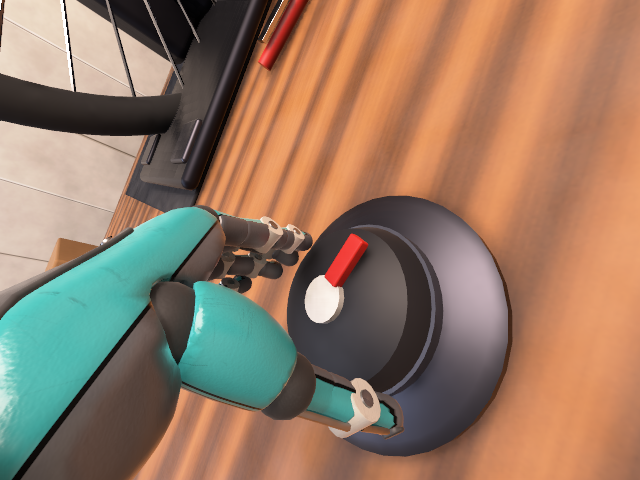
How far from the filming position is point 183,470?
22.9 centimetres

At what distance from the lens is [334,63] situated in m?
0.243

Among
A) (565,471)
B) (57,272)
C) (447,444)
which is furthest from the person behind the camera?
(447,444)

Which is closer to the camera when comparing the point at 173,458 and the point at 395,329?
the point at 395,329

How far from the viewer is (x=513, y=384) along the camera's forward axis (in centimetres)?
10.2

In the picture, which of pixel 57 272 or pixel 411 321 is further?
pixel 411 321

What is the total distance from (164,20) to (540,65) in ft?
2.197

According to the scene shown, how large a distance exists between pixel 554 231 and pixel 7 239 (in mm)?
1822

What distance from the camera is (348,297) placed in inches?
4.59

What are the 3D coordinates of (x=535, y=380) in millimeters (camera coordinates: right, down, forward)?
(72, 47, 98)

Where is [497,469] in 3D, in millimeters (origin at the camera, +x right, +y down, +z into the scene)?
(60, 77, 99)

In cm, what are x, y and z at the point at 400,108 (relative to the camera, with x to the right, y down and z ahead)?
(4.9, -7.9, 17.7)

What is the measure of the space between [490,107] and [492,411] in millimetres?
128

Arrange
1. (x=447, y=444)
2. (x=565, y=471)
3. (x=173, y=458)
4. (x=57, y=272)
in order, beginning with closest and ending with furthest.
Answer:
(x=57, y=272)
(x=565, y=471)
(x=447, y=444)
(x=173, y=458)

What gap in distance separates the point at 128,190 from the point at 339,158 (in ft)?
2.444

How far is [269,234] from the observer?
0.109 m

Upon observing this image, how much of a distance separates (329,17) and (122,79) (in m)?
1.577

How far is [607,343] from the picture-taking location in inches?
3.51

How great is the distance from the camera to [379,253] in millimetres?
118

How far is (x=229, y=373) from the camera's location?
0.054 meters

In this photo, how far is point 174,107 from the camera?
1.624ft

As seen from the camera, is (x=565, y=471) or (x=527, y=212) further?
(x=527, y=212)

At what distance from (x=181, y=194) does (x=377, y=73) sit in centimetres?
32.6
